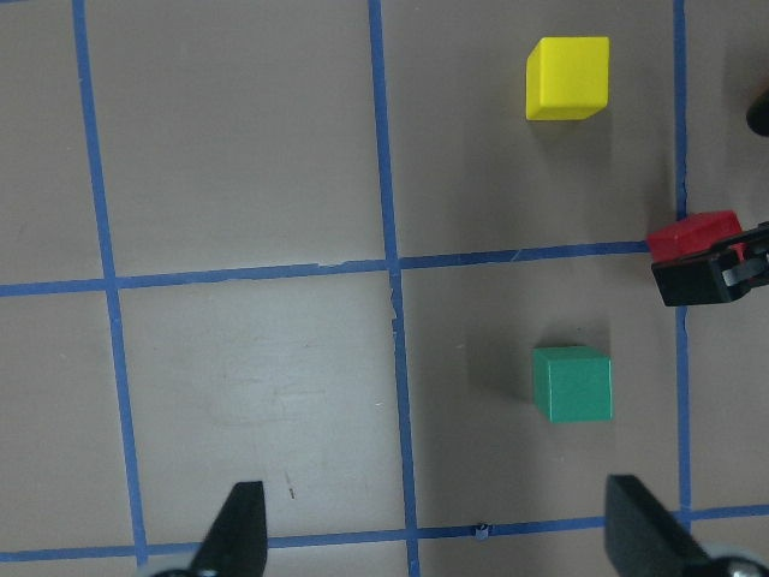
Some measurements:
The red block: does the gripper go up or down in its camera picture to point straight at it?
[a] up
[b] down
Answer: [a]
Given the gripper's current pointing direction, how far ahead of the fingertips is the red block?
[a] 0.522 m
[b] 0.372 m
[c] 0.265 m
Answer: [c]
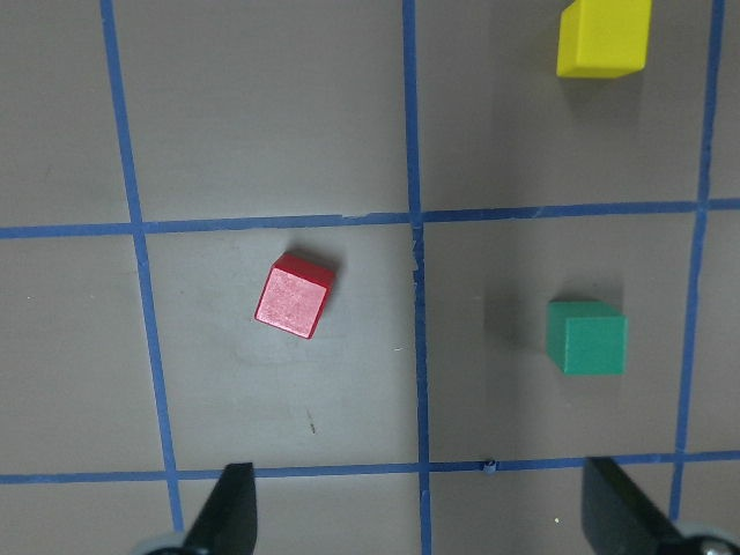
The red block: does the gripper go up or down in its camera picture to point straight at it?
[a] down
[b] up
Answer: [b]
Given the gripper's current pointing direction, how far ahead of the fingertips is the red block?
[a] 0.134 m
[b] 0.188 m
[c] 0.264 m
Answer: [c]
